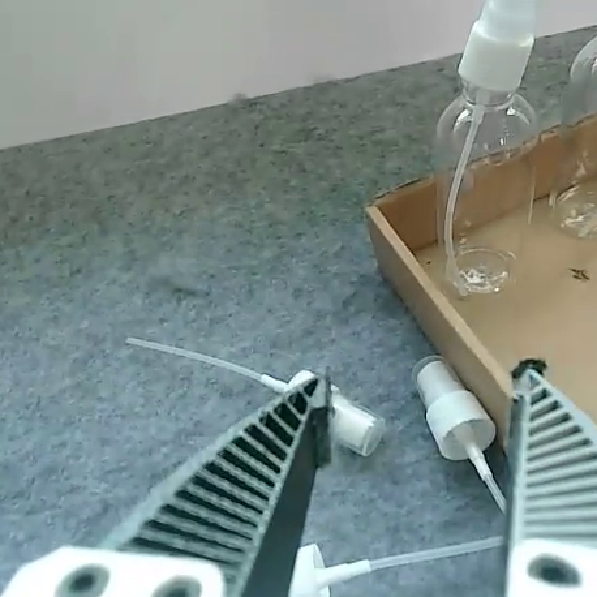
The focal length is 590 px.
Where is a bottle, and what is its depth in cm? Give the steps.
Position in the image: (486, 128)
Edge pixels: (436, 143), (535, 143)
Apparent size = 535 - 436 = 99 px
True size ≈ 3.9 cm
Depth = focal length × true size / apparent size = 590 × 3.9 / 99 = 23.2 cm
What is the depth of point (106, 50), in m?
0.410
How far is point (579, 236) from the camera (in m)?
0.302
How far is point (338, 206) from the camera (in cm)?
34.7
